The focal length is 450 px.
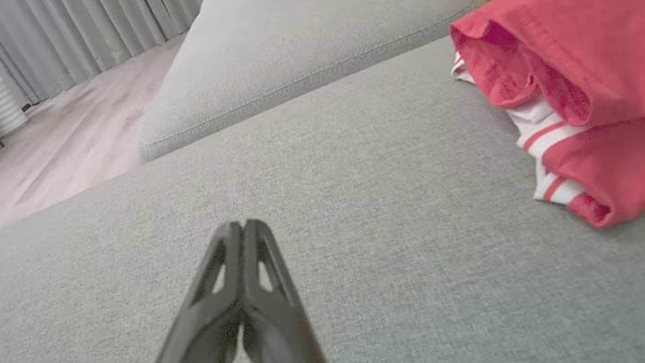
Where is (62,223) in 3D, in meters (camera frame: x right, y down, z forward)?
(-0.244, 0.039, 0.385)

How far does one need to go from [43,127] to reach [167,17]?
1.328 meters

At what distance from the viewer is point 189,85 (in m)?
0.702

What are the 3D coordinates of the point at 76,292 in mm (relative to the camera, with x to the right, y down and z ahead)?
(-165, 75, 275)

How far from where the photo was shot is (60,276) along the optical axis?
0.985ft

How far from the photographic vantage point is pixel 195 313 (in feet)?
0.242

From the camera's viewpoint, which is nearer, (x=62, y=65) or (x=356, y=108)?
(x=356, y=108)

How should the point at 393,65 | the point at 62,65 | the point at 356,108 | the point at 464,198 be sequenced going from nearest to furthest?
the point at 464,198 → the point at 356,108 → the point at 393,65 → the point at 62,65

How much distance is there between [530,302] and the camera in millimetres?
186

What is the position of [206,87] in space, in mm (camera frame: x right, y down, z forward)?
(-176, -144, 668)

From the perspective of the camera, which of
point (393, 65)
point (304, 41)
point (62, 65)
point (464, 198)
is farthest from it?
point (62, 65)

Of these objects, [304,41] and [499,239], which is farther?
[304,41]

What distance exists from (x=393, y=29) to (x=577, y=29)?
1.347 feet

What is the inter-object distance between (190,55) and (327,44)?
351 millimetres

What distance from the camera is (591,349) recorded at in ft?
0.549

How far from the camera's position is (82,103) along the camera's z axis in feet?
9.077

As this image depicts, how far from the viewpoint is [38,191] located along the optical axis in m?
1.673

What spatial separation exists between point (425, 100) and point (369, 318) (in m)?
0.189

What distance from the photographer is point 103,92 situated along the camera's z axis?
2.777m

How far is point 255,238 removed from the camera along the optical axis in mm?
95

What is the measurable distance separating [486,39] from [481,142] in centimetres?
6.5

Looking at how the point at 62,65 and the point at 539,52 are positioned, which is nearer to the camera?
the point at 539,52

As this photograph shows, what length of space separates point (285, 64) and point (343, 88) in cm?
23.5
